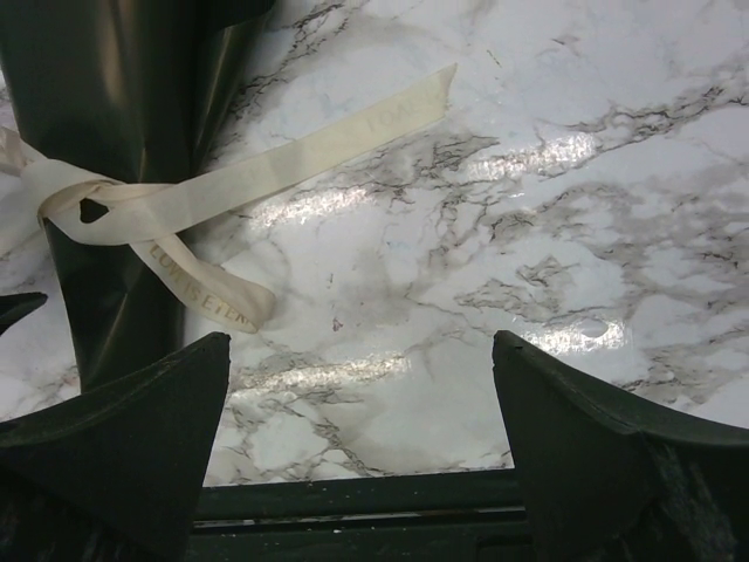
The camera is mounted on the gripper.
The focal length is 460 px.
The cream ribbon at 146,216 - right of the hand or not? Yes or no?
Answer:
no
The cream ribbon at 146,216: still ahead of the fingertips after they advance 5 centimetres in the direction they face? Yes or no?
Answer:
yes
